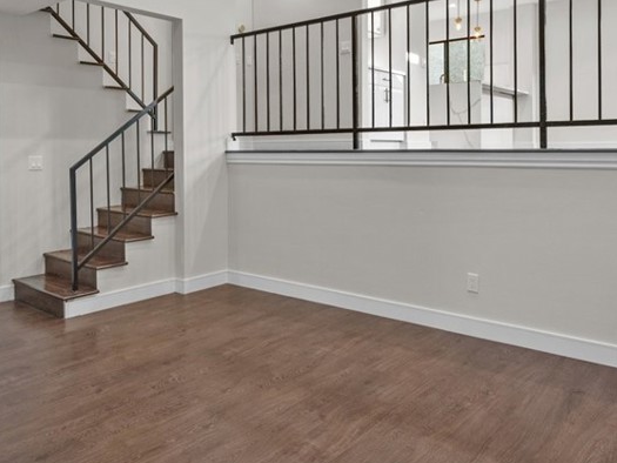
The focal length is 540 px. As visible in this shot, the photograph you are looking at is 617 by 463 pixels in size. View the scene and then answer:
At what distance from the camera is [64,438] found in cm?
232

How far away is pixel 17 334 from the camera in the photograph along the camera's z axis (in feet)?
11.9

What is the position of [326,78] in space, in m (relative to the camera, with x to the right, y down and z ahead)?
(0.18, -1.80, 6.18)

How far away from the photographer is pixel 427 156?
3.88m

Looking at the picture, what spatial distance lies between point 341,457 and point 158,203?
323cm

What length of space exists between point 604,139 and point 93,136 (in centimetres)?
831

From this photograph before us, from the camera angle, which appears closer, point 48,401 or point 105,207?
point 48,401

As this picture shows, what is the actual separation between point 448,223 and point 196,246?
217 centimetres

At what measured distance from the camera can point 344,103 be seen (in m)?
6.07

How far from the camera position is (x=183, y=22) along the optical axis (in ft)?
14.5

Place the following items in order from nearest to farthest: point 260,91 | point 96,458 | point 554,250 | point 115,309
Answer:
point 96,458
point 554,250
point 115,309
point 260,91

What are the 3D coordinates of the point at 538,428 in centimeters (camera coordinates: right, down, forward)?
(98, 84, 263)

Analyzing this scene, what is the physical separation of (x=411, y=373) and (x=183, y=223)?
236 cm

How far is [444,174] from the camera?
12.6 feet

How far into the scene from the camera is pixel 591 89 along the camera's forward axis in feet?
31.0

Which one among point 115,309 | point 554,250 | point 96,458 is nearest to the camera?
point 96,458

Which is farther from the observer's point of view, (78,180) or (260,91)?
(260,91)

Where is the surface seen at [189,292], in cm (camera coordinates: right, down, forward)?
(-106, 51, 475)

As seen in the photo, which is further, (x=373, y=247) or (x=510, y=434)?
(x=373, y=247)

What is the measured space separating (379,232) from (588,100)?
23.6 ft

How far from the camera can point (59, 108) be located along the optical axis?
469cm

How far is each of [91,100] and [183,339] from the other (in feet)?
8.89

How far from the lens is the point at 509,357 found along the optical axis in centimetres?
348
